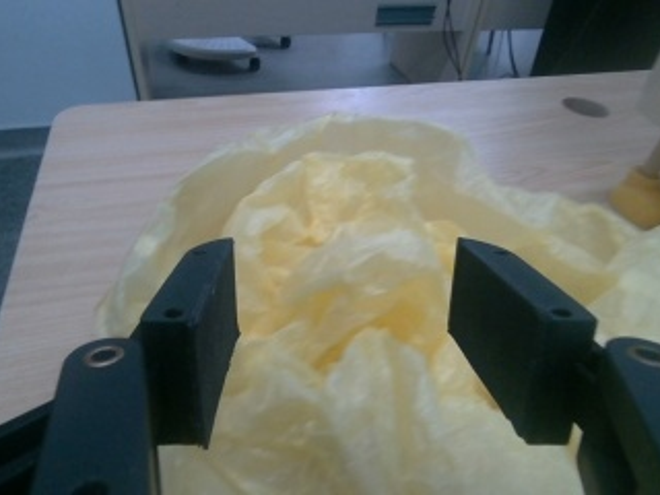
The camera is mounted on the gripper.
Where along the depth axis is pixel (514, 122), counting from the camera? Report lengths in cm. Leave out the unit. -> 47.1
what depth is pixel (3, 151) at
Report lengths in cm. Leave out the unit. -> 134.5
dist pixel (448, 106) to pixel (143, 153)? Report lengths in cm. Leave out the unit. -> 31.6
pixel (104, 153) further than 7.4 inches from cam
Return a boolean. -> True
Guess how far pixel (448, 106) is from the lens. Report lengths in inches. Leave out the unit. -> 19.1
